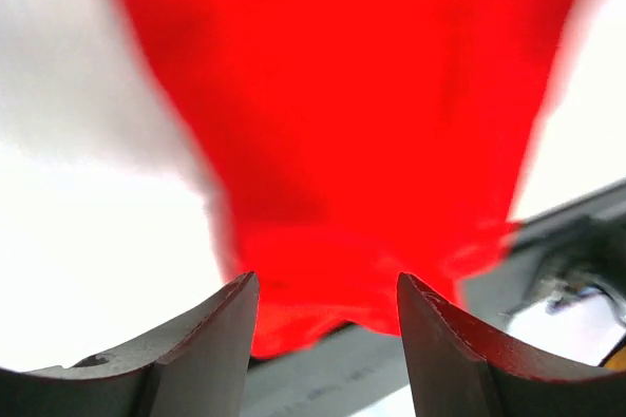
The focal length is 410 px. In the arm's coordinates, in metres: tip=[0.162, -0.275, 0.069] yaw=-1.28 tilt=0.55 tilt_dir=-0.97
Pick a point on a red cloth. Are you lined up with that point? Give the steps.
Red cloth: pixel (359, 105)
Where the gripper would land: (260, 205)
Error right in the image: about 0.048 m
Error up in the image: about 0.039 m
Image right, in the arm's axes = (cos(yaw), sin(yaw)) = (cos(-1.28), sin(-1.28)) = (0.287, -0.958)
Image up, in the arm's axes = (-sin(yaw), cos(yaw)) = (0.958, 0.287)
Move = error right * image right + error up * image up = 0.048 * (0.287, -0.958) + 0.039 * (0.958, 0.287) = (0.051, -0.035) m
New position = tip + move = (0.162, -0.275) + (0.051, -0.035) = (0.213, -0.310) m
Distance to move = sqrt(0.051^2 + (-0.035)^2) = 0.062 m
Lined up (within 0.02 m)? 0.062 >= 0.02, so no
